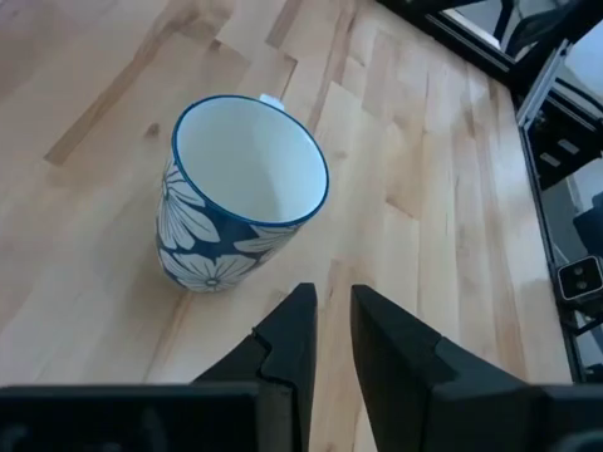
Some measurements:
point (412, 409) z-depth (inches):
2.5
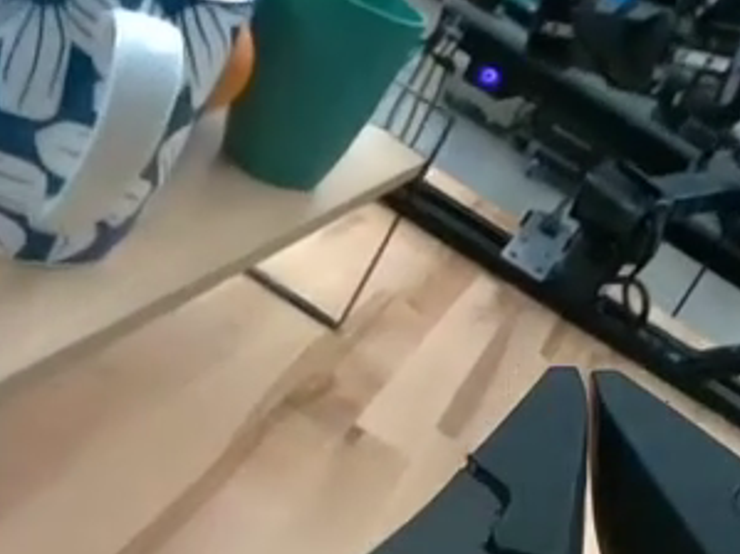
point (637, 107) z-depth (inches):
28.8
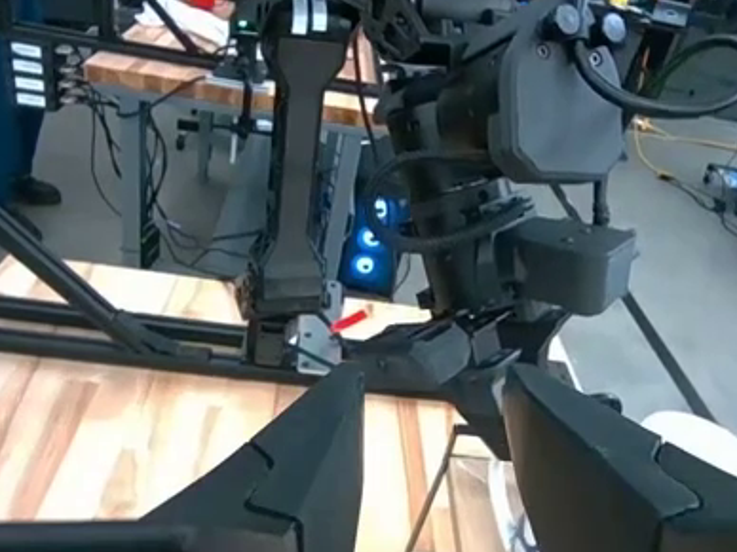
point (162, 52) z-depth (inches):
66.2
